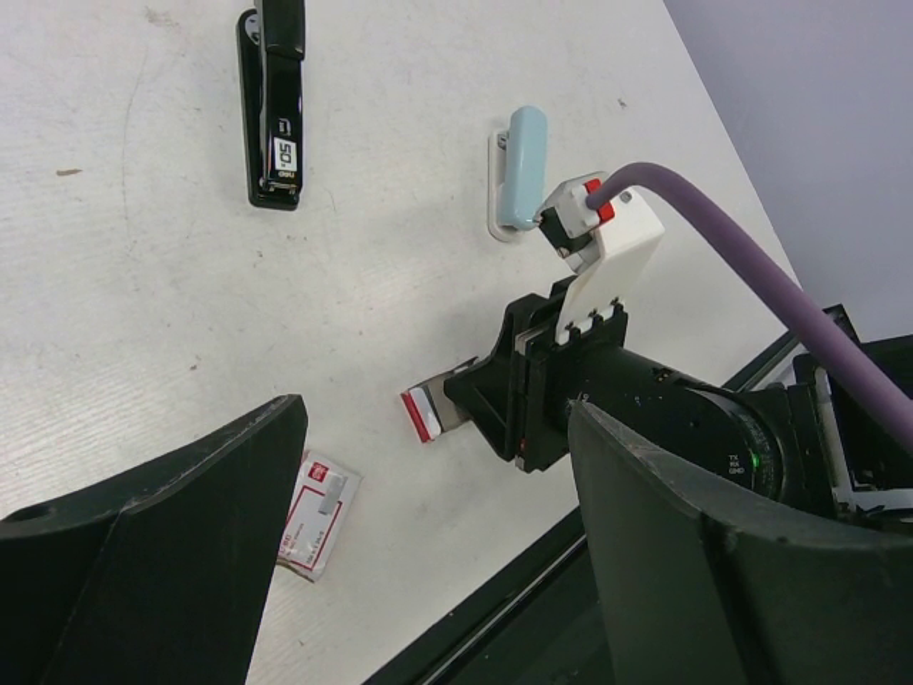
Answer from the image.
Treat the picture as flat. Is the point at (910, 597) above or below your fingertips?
below
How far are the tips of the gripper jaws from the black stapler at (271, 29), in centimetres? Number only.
30.9
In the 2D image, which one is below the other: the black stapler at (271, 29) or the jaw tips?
the jaw tips
